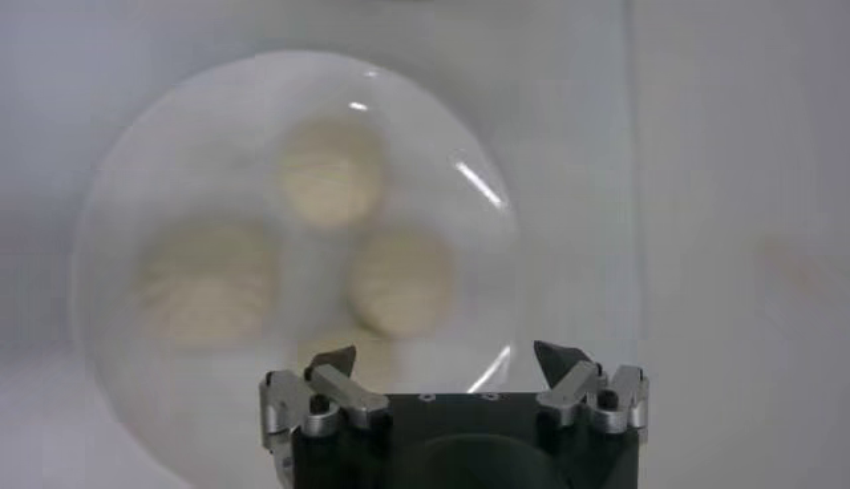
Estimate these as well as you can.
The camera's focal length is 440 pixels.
In reality, the baozi is 8 cm wide.
distance from the baozi at pixel [400, 281] to the plate at pixel [160, 160] is roughly 18 cm
Relative to the camera, the baozi sits at a depth of 34 cm.
In camera coordinates, the plate has a depth of 26 cm.
